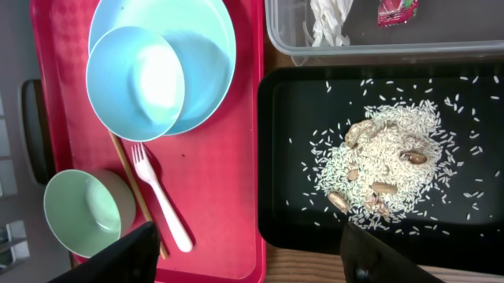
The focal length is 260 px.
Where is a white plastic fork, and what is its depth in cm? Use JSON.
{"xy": [144, 169], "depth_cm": 32.7}
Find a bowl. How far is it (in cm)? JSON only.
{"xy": [135, 85], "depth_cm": 31.4}
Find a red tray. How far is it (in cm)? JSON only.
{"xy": [207, 172], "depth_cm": 31.8}
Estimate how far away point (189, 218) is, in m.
0.34
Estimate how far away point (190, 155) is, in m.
0.32
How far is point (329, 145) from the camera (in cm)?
27.7
